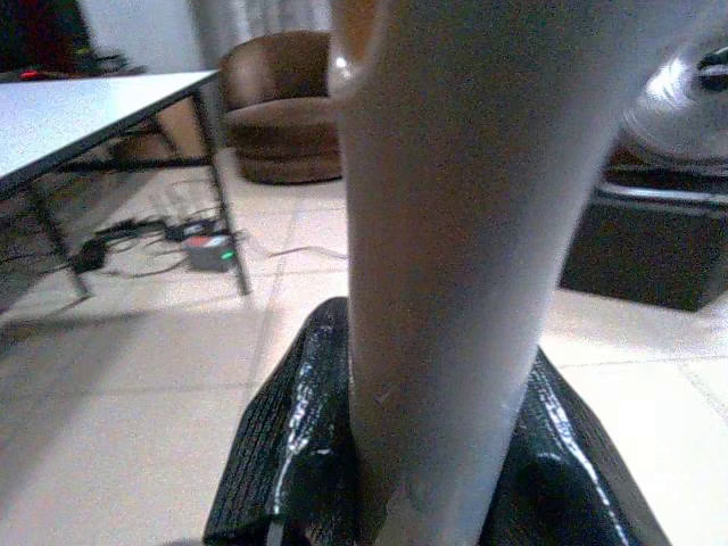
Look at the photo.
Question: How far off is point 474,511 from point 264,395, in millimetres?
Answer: Looks like 32 millimetres.

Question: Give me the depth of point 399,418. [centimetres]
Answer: It's roughly 5.5 centimetres from the lens.

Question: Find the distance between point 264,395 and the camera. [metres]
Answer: Close to 0.064 metres.

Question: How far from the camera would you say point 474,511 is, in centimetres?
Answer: I'd estimate 6.1 centimetres.

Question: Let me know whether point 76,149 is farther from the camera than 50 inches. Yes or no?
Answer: No

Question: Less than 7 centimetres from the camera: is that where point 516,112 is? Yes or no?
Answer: Yes

